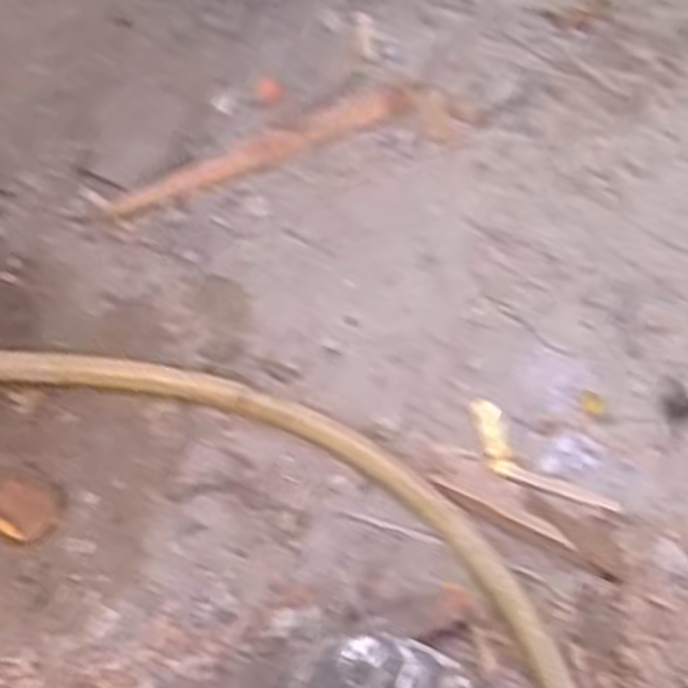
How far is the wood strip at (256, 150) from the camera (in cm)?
93.8
